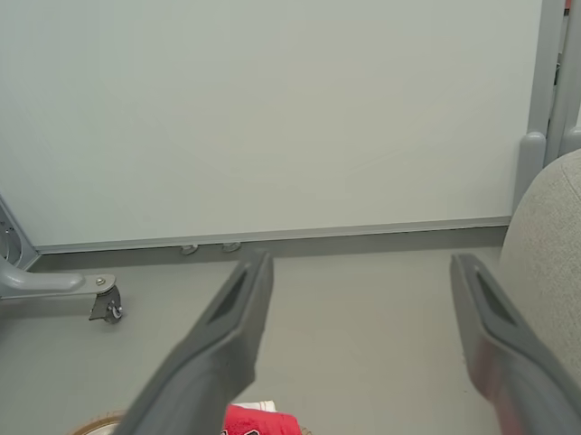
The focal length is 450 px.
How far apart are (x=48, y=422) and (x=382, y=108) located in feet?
2.232

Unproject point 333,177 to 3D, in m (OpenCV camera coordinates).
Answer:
(0.076, -0.068, 0.756)

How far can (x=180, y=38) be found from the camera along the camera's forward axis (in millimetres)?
671

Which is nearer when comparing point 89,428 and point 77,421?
point 89,428

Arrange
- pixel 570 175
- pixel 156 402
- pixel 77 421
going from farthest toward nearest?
1. pixel 77 421
2. pixel 570 175
3. pixel 156 402

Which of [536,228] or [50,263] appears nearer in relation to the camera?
[536,228]

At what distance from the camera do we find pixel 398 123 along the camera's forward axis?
68.4 cm

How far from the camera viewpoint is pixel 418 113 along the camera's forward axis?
0.671 meters

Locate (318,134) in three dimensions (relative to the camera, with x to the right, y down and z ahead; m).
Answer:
(0.047, -0.133, 0.719)

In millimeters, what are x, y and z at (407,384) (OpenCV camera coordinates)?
(163, 231, 595)

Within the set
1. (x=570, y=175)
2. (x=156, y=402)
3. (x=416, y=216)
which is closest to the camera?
(x=156, y=402)

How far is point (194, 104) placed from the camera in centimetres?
72.3

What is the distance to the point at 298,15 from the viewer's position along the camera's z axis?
0.626 meters

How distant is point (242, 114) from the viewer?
721mm

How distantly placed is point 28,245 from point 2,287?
139mm

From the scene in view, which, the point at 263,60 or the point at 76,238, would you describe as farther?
the point at 76,238

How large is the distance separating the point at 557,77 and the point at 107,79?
683mm

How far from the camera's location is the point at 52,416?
68.3 cm

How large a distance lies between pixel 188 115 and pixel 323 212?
0.277 m

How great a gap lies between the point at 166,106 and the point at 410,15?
0.396 m

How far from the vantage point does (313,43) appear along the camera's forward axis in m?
0.643

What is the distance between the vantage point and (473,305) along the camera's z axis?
0.087 m

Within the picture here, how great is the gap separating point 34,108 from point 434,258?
0.726 metres
